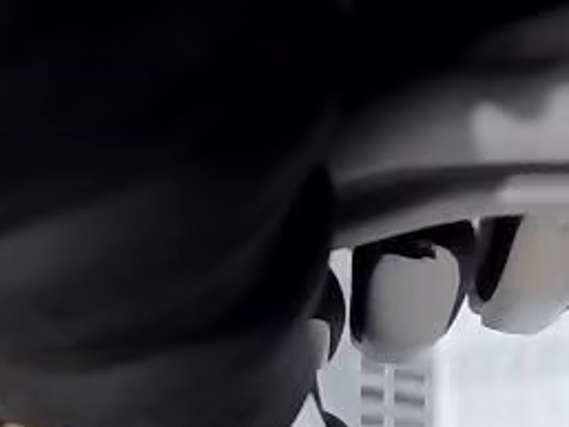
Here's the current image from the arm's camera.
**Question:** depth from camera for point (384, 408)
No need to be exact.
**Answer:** 31 centimeters

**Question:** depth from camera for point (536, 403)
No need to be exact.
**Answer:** 32 centimeters

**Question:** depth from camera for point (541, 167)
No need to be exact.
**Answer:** 7 centimeters

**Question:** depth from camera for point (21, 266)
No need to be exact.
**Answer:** 5 centimeters

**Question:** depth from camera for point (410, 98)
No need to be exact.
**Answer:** 7 centimeters

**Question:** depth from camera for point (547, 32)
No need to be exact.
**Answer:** 7 centimeters

